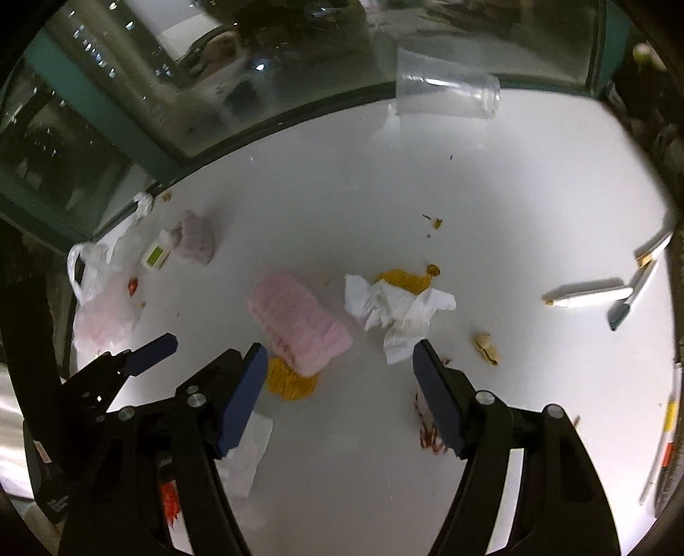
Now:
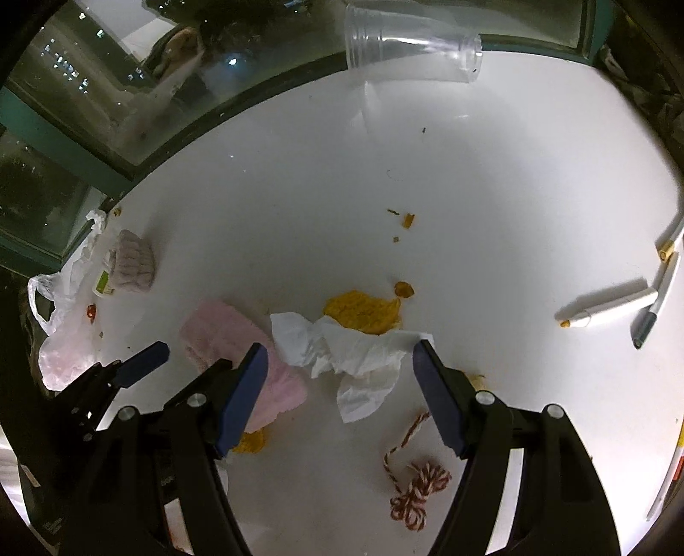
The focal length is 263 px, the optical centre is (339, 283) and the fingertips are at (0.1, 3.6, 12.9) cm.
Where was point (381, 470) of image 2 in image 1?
[412, 406]
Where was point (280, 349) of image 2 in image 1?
[345, 300]
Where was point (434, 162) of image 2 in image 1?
[458, 182]
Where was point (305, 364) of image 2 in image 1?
[363, 315]
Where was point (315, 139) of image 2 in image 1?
[366, 155]
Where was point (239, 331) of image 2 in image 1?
[300, 298]
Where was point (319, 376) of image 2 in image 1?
[369, 329]
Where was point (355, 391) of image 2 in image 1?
[398, 338]
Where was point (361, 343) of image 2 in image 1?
[407, 299]
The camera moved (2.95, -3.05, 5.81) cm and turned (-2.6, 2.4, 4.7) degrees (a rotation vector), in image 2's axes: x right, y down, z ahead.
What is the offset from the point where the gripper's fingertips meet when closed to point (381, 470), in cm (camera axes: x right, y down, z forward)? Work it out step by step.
Same point in image 1: (412, 406)
Lens distortion: too large to triangulate
Depth by eye: about 12.9 cm
Right of the camera: about 2.6 cm
Down from the camera: about 11.5 cm
From the fingertips = (right, down, depth) - fingertips = (2.6, 11.5, 12.9) - (0.1, 3.6, 12.9) = (2.5, 7.9, 0.0) cm
Between the fingers? no
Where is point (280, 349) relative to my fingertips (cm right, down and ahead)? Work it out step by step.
Same point in image 1: (345, 300)
Lens distortion: small
Without the rotation = (345, 300) rotated by (2.6, -2.4, -4.7) degrees = (335, 288)
Shift in y = 288 - 349 = -61 px
Pixels from centre = 288 - 283 = 5 px
Depth = (focal length * move down - pixels from centre * move ahead) / shift = (263 * (-3.05) - 5 * 5.81) / (-61) = (-802.15 - 29.05) / (-61) = -831.2 / (-61) = 13.6 cm
Right of the camera: about -3.2 cm
Down from the camera: about 3.6 cm
From the fingertips = (right, down, depth) - fingertips = (-3.2, 3.6, 13.6) - (0.1, 3.6, 12.9) = (-3.3, 0.0, 0.7) cm
Between the fingers? maybe
